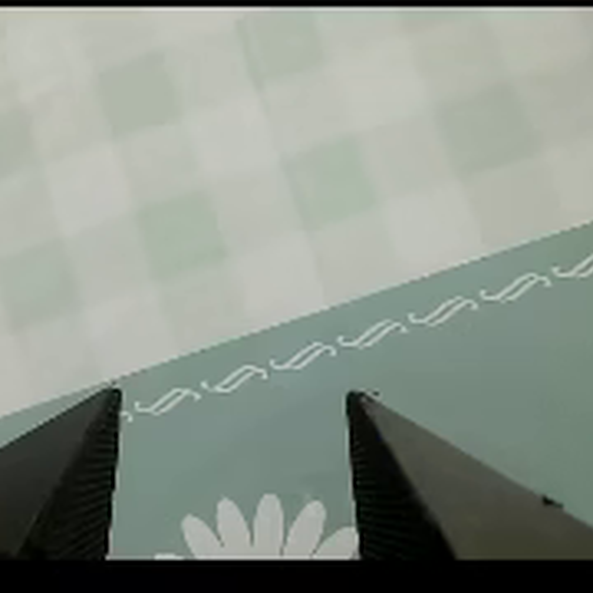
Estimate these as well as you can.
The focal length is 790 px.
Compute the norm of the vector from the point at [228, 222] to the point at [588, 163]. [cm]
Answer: 17.5
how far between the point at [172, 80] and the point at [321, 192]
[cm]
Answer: 9.8
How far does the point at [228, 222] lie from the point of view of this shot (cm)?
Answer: 39.8
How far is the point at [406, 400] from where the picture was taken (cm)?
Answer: 38.0
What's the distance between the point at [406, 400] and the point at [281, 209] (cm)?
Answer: 11.2
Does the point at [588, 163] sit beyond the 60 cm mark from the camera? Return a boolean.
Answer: false
